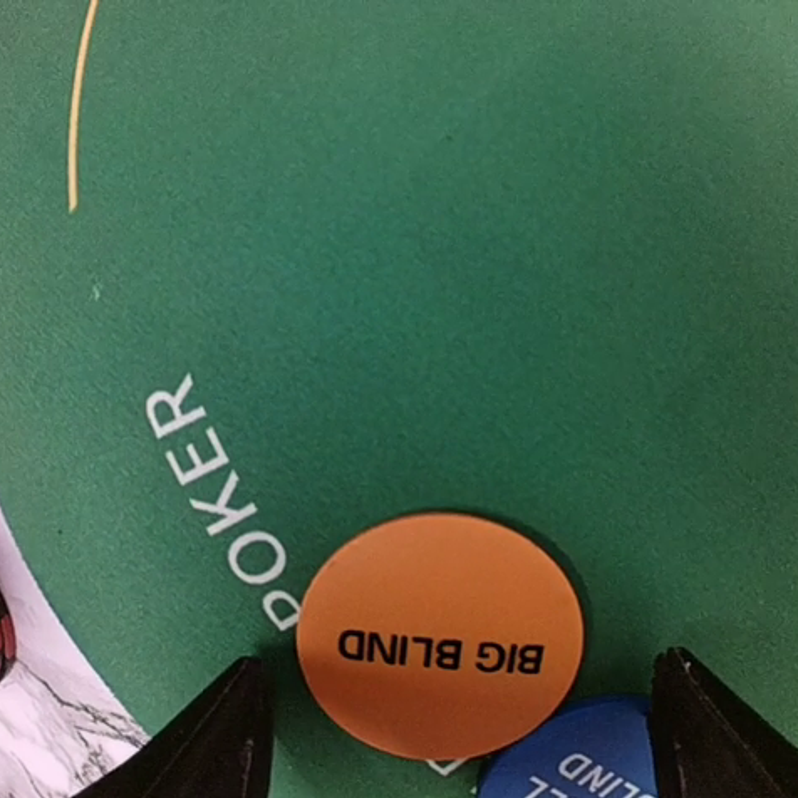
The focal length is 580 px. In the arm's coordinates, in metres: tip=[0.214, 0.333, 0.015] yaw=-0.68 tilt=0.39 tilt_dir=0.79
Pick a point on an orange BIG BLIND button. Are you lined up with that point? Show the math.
Orange BIG BLIND button: pixel (440, 634)
Spot straight below the gripper: (464, 690)
Offset right in the picture ≈ -0.004 m
Offset up in the picture ≈ 0.014 m
Picture right, in the arm's axes = (cos(yaw), sin(yaw)) = (cos(-0.68), sin(-0.68)) = (0.778, -0.629)
Picture up, in the arm's axes = (-sin(yaw), cos(yaw)) = (0.629, 0.778)
Move = offset right · picture right + offset up · picture up = -0.004 · (0.778, -0.629) + 0.014 · (0.629, 0.778) = (0.006, 0.013) m
Target = tip + move = (0.214, 0.333) + (0.006, 0.013) = (0.220, 0.346) m
Length of the move = √(0.006² + 0.013²) = 0.014 m
Lined up (within 0.02 m)? 0.014 < 0.02, so yes
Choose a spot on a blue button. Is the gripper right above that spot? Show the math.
Blue button: pixel (580, 773)
Spot straight below the gripper: (464, 690)
Offset right in the picture ≈ 0.023 m
Offset up in the picture ≈ -0.022 m
Picture right, in the arm's axes = (cos(yaw), sin(yaw)) = (cos(-0.68), sin(-0.68)) = (0.778, -0.629)
Picture up, in the arm's axes = (-sin(yaw), cos(yaw)) = (0.629, 0.778)
Move = offset right · picture right + offset up · picture up = 0.023 · (0.778, -0.629) + (-0.022) · (0.629, 0.778) = (0.004, -0.032) m
Target = tip + move = (0.214, 0.333) + (0.004, -0.032) = (0.218, 0.301) m
Length of the move = √(0.004² + (-0.032)²) = 0.032 m
Lined up (within 0.02 m)? 0.032 ≥ 0.02, so no
